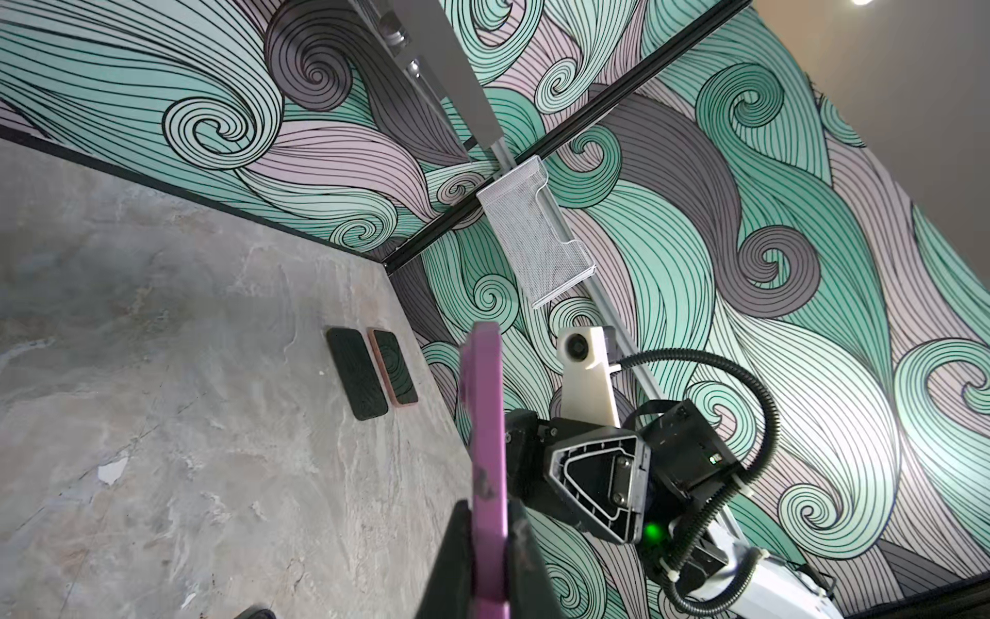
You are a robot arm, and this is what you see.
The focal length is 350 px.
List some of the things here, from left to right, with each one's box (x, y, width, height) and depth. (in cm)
1. black smartphone: [326, 328, 62, 92], 58.1 cm
2. black smartphone: [369, 329, 49, 77], 65.4 cm
3. white mesh tray: [477, 156, 119, 153], 75.1 cm

